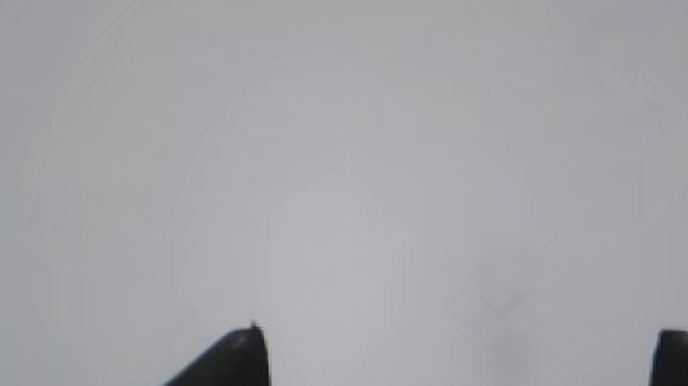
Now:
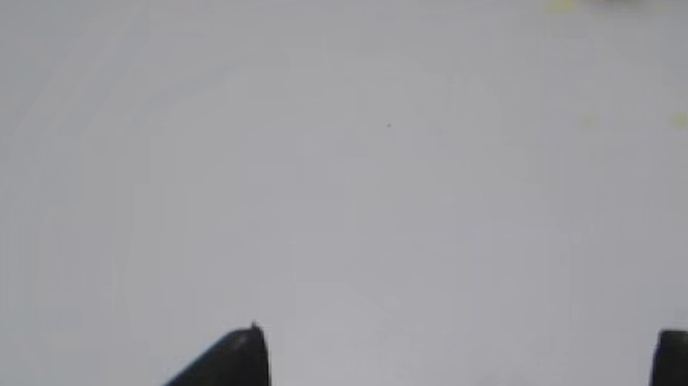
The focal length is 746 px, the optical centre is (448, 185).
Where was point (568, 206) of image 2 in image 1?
[581, 76]
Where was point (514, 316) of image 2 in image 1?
[521, 195]
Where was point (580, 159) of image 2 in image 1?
[597, 22]
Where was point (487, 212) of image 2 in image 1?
[495, 83]
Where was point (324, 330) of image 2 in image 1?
[326, 210]
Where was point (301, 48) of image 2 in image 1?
out of view
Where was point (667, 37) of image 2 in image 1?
out of view
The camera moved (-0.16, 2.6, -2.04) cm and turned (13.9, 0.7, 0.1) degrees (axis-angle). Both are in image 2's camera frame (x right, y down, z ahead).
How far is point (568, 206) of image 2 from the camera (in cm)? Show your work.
In image 1: (581, 76)
Lens distortion: small
With the camera's turn undone = (581, 76) rotated by (-13.9, -0.7, -0.1) degrees = (571, 258)
Disparity in y = 258 - 206 = 52 px
Pixels from centre = 258 - 185 = 73 px
Depth = (focal length × move down - pixels from centre × move ahead) / disparity = (746 × 2.6 - 73 × (-2.04)) / 52 = (1939.6 - (-148.92)) / 52 = 2088.52 / 52 = 40.2 cm
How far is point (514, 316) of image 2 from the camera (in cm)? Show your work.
In image 1: (521, 195)
Lens distortion: small
With the camera's turn undone = (521, 195) rotated by (-13.9, -0.7, -0.1) degrees = (514, 380)
Disparity in y = 380 - 316 = 64 px
Pixels from centre = 380 - 185 = 195 px
Depth = (focal length × move down - pixels from centre × move ahead) / disparity = (746 × 2.6 - 195 × (-2.04)) / 64 = (1939.6 - (-397.8)) / 64 = 2337.4 / 64 = 36.5 cm
